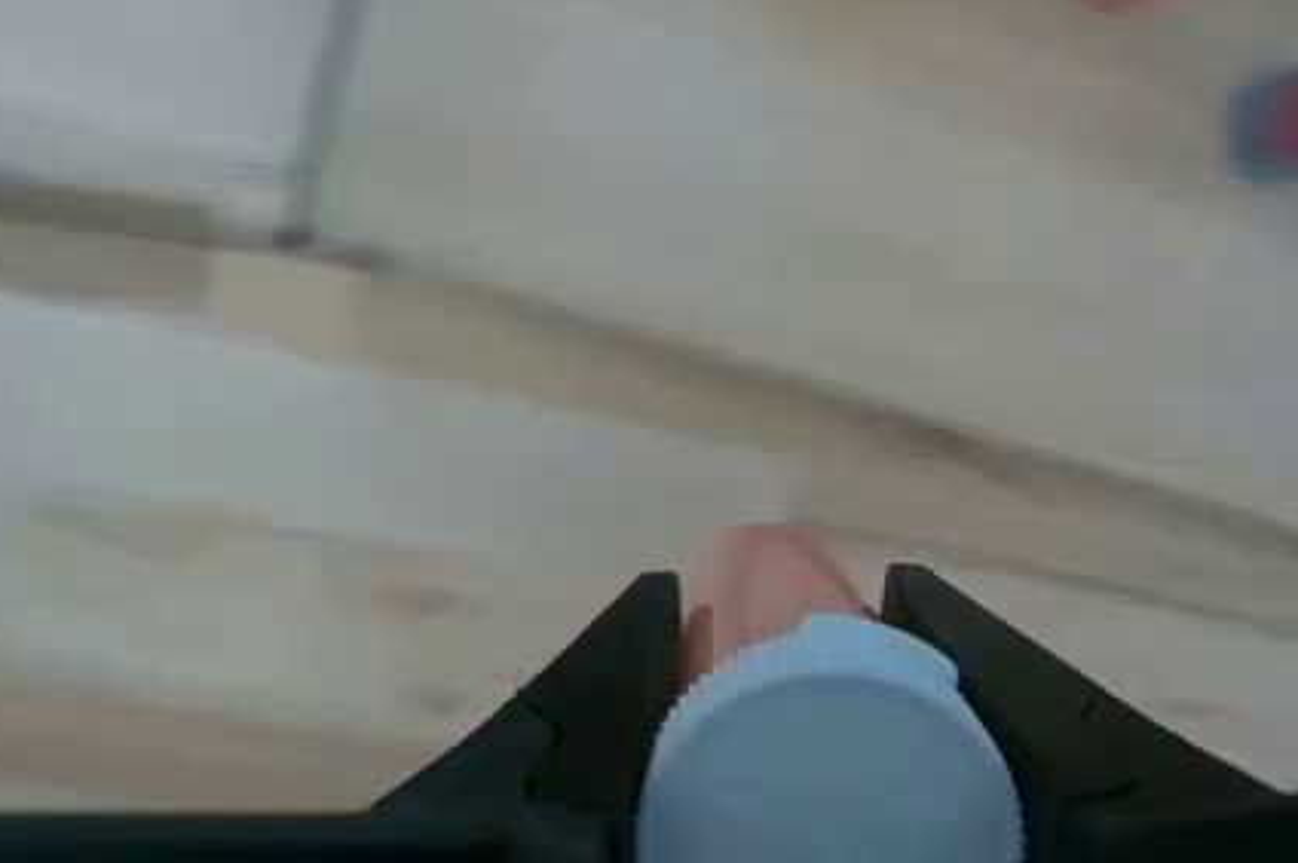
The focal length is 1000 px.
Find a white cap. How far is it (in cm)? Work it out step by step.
Position in the image: (834, 812)
Edge pixels: (641, 803), (1017, 803)
Size in the image = 1017 - 641 = 376 px
Real size ≈ 2.6 cm
Depth = focal length · real size / size in the image = 1000 · 2.6 / 376 = 6.9 cm
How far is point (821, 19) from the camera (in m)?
0.187
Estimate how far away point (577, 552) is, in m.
0.249
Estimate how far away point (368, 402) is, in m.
0.240
